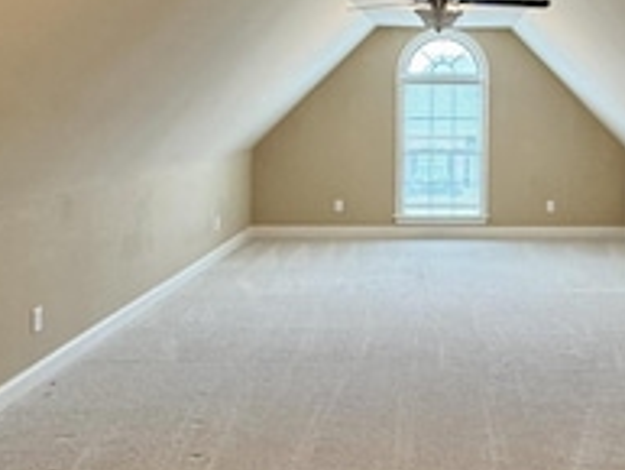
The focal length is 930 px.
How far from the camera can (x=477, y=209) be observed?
382 inches

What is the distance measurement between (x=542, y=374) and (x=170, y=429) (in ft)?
6.00

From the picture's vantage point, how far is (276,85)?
759 centimetres

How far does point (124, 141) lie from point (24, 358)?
1230 millimetres

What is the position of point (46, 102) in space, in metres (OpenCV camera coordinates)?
(-1.01, -0.55, 3.92)

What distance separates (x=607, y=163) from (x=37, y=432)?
6.71 metres

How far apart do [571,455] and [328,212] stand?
6304mm

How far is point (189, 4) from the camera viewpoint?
4.22m

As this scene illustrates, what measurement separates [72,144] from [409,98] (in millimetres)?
5488

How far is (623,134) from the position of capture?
8627 mm

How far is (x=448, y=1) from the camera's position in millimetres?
4259

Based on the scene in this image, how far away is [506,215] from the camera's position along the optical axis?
31.5 feet

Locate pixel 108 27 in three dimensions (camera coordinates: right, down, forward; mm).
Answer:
(-767, -822, 3778)

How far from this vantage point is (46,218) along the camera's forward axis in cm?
508

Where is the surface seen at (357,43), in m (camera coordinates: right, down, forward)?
(0.48, -1.96, 9.42)

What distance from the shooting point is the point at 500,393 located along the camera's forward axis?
14.8 feet

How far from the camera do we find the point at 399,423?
13.8 ft

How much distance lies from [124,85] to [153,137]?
128 centimetres
